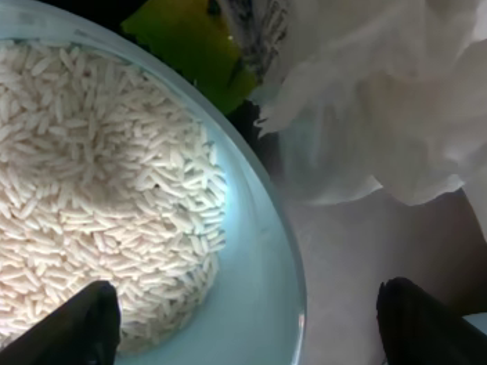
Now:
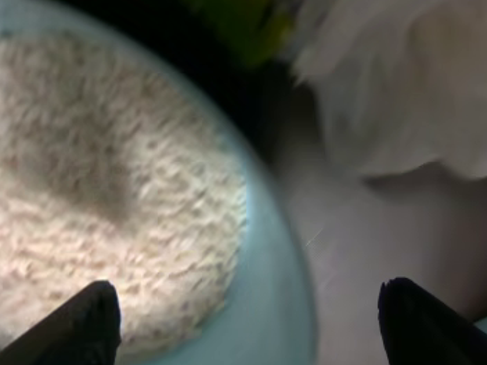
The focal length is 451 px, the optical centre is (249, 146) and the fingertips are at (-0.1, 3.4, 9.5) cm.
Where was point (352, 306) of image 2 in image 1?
[323, 310]
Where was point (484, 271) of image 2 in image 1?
[430, 283]
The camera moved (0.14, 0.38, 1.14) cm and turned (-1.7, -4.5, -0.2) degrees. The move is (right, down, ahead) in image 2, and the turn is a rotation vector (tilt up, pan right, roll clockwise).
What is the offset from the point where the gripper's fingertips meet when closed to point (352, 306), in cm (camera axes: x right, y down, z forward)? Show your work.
Same point in image 1: (323, 310)
Lens distortion: small
With the camera's turn undone = (323, 310) rotated by (1.7, 4.5, 0.2) degrees = (358, 298)
Disparity in y = 298 - 306 = -8 px, too small to triangulate
Estimated depth ~ 13.2 cm
Right of the camera = (x - centre x) * depth / focal length = (352 - 249) * 13.2 / 451 = 3.0 cm
Down from the camera = (y - centre y) * depth / focal length = (306 - 146) * 13.2 / 451 = 4.7 cm
Offset = (right, down, depth) - fingertips = (3.0, 4.7, 13.2) - (-0.1, 3.4, 9.5) = (3.1, 1.3, 3.7) cm
Would closing now pinch that exact spot? no
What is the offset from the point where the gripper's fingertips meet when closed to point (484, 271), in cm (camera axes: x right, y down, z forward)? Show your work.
Same point in image 1: (430, 283)
Lens distortion: small
With the camera's turn undone = (430, 283) rotated by (1.7, 4.5, 0.2) degrees = (470, 274)
Disparity in x = 470 - 484 = -14 px
Pixels from centre = 470 - 249 = 221 px
Depth = (focal length * move right - pixels from centre * move ahead) / disparity = (451 * 0.14 - 221 * 1.14) / (-14) = (63.14 - 251.94) / (-14) = -188.8 / (-14) = 13.5 cm
Right of the camera = (x - centre x) * depth / focal length = (484 - 249) * 13.5 / 451 = 7.0 cm
Down from the camera = (y - centre y) * depth / focal length = (271 - 146) * 13.5 / 451 = 3.7 cm
Offset = (right, down, depth) - fingertips = (7.0, 3.7, 13.5) - (-0.1, 3.4, 9.5) = (7.1, 0.3, 4.0) cm
Would closing now pinch that exact spot? no
